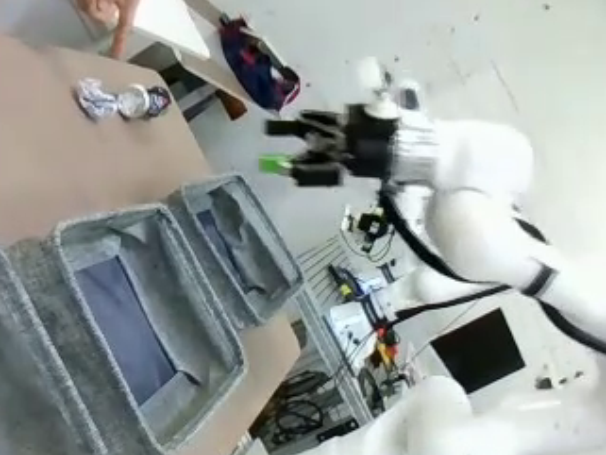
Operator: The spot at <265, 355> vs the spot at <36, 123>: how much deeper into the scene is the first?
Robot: My estimate is 327 mm.
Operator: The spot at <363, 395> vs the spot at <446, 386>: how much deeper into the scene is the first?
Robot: My estimate is 1158 mm.
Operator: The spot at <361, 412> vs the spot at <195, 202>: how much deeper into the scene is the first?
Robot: My estimate is 1086 mm.
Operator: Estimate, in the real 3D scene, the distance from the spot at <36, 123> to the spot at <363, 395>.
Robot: Somewhere around 1641 mm.
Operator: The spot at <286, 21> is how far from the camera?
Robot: 3950 mm.
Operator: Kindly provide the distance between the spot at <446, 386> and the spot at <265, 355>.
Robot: About 291 mm, straight-line.
